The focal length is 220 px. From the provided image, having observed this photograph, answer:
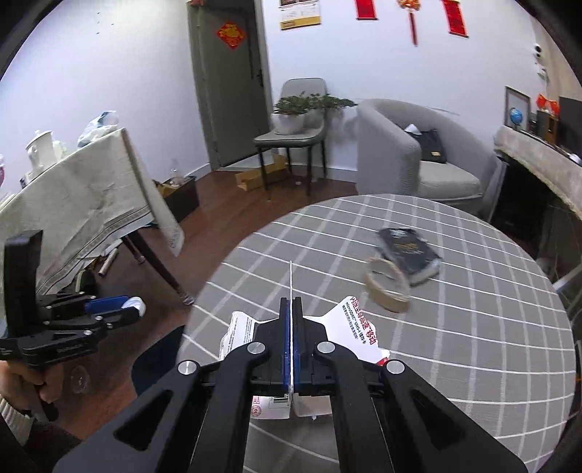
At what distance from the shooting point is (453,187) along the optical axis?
2.614 ft

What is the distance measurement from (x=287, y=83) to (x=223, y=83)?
1.019 meters

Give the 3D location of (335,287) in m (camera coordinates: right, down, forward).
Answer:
(0.044, 0.041, 0.215)

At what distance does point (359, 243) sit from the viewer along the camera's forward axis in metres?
0.265

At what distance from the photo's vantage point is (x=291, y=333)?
0.307ft

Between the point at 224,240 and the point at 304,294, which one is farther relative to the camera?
the point at 224,240

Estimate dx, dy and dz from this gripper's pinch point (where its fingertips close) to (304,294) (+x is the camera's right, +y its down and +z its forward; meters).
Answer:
(0.013, 0.011, 0.083)

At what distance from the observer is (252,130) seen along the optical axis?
2.403 m

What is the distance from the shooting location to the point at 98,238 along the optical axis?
0.431m

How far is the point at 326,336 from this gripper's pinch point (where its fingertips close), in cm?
4.2

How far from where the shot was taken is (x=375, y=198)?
13.72 inches

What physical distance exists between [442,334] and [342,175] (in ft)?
5.415

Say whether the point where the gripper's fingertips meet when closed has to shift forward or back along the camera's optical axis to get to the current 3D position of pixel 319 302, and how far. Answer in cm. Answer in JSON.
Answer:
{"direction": "forward", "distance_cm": 7.4}

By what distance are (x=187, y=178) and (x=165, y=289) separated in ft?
2.916

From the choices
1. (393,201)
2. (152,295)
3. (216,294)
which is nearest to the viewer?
(216,294)

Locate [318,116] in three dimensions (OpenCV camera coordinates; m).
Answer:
(0.187, -0.870, 1.323)

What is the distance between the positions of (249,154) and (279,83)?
47.28 inches

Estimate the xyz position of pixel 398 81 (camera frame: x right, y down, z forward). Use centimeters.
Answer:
(70.6, -107.0, 103.5)

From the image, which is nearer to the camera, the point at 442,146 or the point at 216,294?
the point at 216,294

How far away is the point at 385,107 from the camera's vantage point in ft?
3.379

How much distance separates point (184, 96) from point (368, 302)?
7.647 feet

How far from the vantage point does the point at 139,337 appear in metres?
0.721

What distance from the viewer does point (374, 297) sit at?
19.4 cm

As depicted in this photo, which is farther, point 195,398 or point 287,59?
point 287,59

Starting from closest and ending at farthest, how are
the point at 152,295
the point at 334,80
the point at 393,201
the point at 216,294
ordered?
the point at 216,294, the point at 393,201, the point at 152,295, the point at 334,80

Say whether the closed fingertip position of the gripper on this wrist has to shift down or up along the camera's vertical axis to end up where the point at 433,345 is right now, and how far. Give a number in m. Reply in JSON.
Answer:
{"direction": "down", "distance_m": 0.049}

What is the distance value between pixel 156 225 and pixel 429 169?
1723 mm
